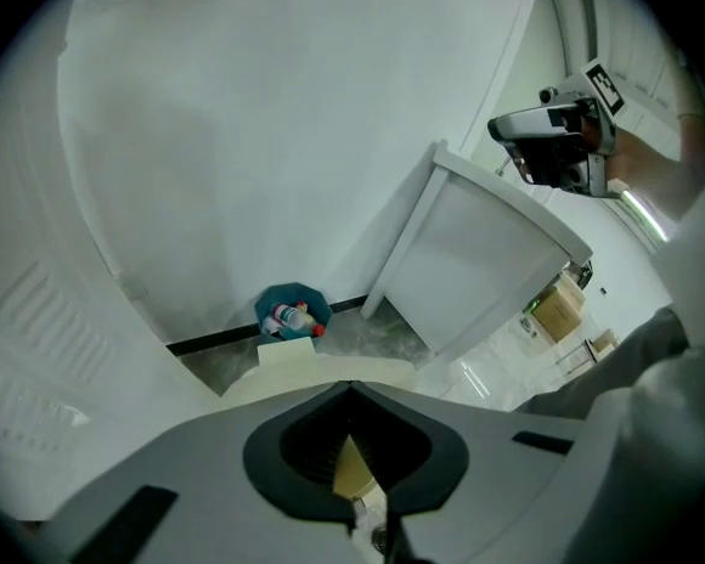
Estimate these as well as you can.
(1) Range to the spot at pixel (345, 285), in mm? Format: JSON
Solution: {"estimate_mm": 777}
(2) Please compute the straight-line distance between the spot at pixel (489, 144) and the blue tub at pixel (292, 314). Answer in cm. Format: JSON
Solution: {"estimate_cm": 112.3}
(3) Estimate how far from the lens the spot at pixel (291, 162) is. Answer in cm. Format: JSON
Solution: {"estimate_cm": 33.4}
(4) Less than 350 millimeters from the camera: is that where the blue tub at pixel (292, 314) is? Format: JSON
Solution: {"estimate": false}
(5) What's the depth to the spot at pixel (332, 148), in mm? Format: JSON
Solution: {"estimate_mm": 358}
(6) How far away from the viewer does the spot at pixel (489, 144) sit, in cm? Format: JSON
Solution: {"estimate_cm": 63.8}
